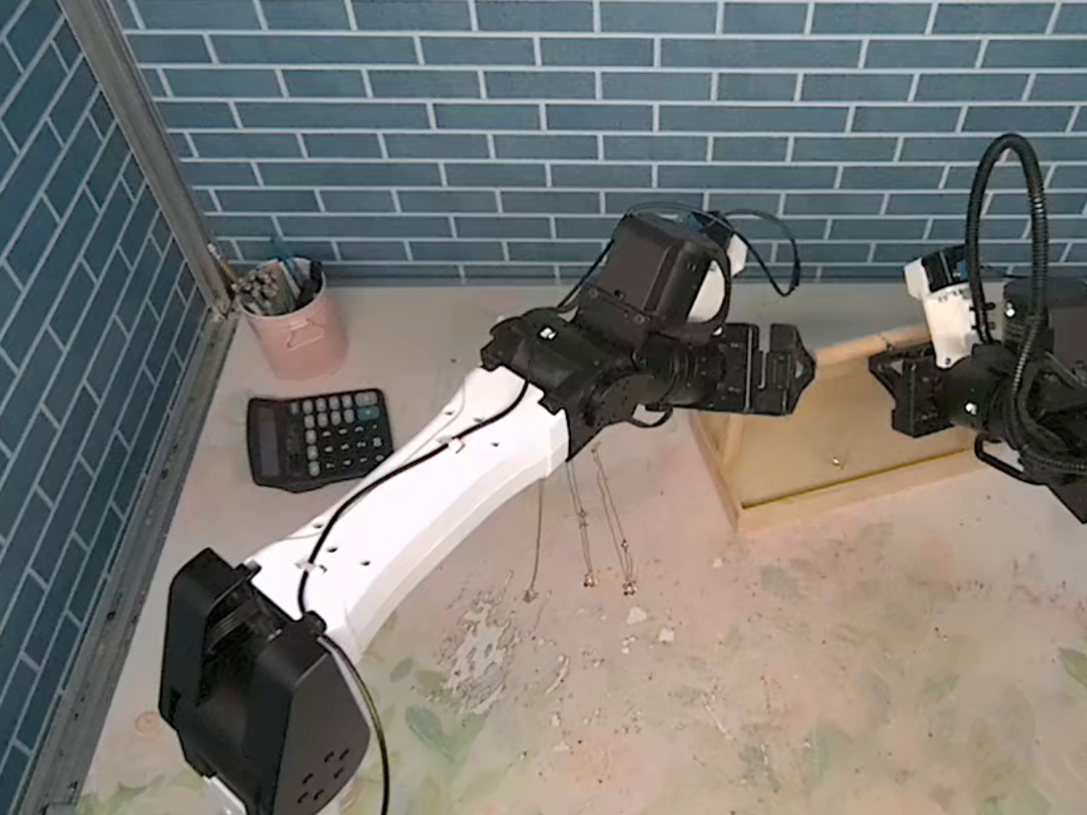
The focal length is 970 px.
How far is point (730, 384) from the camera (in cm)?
70.4
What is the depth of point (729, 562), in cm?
99.0
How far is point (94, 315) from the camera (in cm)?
99.0
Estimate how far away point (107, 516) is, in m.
1.025
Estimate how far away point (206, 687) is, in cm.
49.6
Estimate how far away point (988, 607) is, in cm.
96.0
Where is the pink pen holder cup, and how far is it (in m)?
(310, 343), 1.077 m
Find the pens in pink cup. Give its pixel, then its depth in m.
(271, 287), 0.989 m
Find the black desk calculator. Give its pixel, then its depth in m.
(295, 441), 1.050 m
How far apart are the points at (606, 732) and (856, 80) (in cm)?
70.9
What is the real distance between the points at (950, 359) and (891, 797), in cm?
38.8
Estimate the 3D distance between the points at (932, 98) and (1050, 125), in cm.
14.4
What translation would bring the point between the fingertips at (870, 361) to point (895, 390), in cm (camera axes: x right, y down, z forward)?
1.3, 2.5, -3.7
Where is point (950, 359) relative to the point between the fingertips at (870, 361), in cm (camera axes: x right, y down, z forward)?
4.2, -0.1, -9.4
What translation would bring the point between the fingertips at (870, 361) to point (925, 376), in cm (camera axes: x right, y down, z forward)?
1.9, 1.3, -10.4
